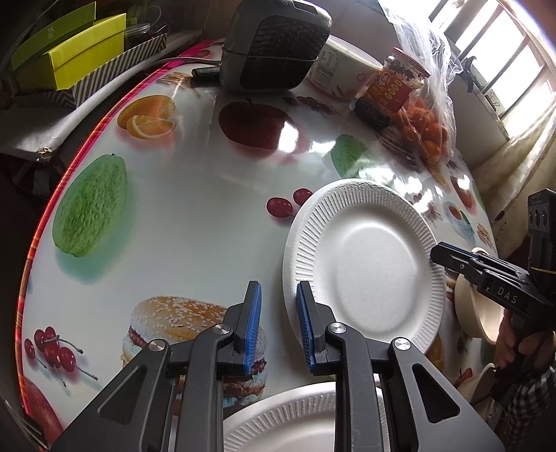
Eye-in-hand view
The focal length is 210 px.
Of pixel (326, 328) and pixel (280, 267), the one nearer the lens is pixel (326, 328).
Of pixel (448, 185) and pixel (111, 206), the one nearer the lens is pixel (111, 206).
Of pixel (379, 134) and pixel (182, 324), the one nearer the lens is pixel (182, 324).
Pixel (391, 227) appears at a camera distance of 0.185 metres.
